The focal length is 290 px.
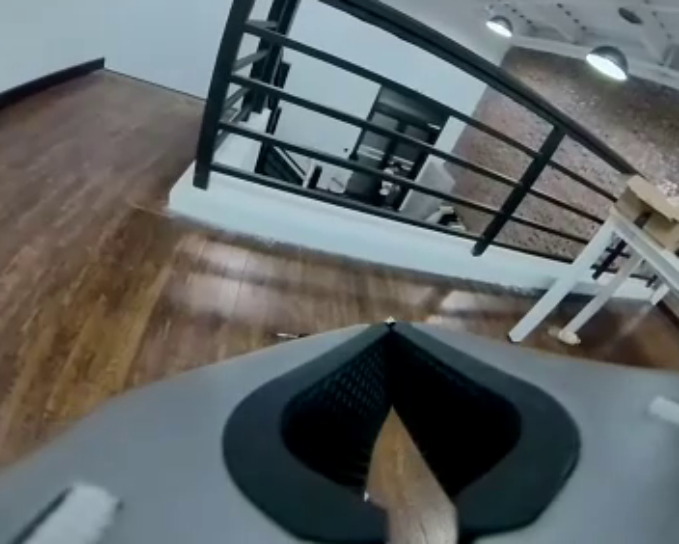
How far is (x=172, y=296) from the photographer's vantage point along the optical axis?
2.959ft

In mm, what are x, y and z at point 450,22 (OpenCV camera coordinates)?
(2129, -4860, 4059)

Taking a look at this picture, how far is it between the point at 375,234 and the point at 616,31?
211.01 inches

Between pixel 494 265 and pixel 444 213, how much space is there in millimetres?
4868

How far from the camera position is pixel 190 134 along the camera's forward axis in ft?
5.09

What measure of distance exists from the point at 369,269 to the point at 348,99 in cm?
526.2

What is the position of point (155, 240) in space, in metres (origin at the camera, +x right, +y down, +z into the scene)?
(-0.669, -0.083, 0.999)

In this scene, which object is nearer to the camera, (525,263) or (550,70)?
(525,263)

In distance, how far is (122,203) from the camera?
102.8 centimetres

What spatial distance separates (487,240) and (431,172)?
6236 mm

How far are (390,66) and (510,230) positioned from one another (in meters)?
3.89

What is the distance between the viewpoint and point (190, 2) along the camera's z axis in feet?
8.65

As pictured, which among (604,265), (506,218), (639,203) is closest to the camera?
(639,203)

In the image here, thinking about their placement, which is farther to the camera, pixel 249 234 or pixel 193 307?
pixel 249 234

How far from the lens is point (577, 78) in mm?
3213

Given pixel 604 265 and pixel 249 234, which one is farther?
pixel 604 265

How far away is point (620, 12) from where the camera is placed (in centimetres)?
127.8

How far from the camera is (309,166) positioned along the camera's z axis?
566.1cm

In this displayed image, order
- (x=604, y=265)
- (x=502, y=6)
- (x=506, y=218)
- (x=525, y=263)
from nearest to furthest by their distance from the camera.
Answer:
1. (x=506, y=218)
2. (x=525, y=263)
3. (x=604, y=265)
4. (x=502, y=6)

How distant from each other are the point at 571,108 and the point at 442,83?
2.70 m

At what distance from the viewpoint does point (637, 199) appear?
67.8 centimetres

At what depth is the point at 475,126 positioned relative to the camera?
3.249 feet

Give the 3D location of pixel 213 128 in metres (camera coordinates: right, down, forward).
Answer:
(-0.479, -0.495, 0.946)
